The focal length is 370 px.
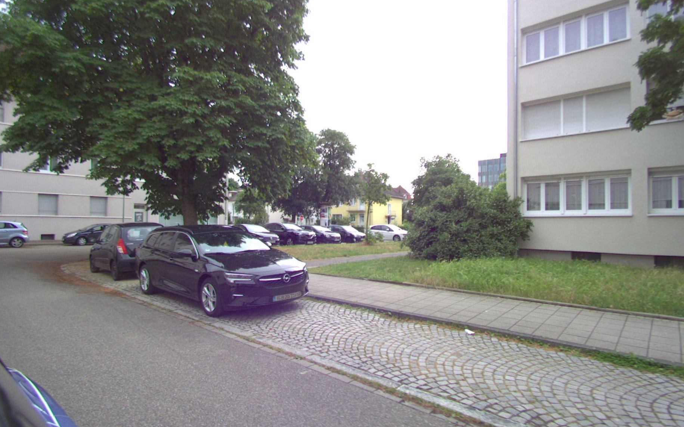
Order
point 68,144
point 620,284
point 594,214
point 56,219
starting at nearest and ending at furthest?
1. point 620,284
2. point 594,214
3. point 68,144
4. point 56,219

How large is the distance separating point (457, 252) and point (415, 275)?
160 inches

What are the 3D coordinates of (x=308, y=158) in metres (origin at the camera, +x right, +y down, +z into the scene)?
(-1.70, -2.78, 19.13)

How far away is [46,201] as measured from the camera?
26438 millimetres

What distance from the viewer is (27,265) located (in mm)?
13247

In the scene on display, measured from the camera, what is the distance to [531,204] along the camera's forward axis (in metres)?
14.4

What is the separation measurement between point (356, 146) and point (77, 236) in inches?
1382

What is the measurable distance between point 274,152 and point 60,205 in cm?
1972

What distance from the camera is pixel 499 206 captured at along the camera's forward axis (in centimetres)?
1340

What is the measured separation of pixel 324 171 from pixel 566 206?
3500 centimetres

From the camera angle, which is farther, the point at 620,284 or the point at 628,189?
the point at 628,189

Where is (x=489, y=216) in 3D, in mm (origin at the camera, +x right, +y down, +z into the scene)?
(5190, 103, 13117)

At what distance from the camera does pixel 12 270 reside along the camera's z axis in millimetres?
12028

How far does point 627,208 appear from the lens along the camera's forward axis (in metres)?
12.1

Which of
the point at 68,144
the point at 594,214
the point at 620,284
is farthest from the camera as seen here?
the point at 68,144

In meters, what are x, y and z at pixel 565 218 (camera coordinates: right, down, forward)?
(7.76, 0.17, 13.00)

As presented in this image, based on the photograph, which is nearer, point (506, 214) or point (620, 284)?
point (620, 284)

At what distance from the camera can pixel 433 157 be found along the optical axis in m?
32.4

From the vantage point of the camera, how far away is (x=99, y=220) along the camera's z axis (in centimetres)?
2880

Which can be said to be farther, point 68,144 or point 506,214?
point 68,144

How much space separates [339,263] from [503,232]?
226 inches

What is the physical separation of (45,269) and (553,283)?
49.4ft

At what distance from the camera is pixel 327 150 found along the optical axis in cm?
5119
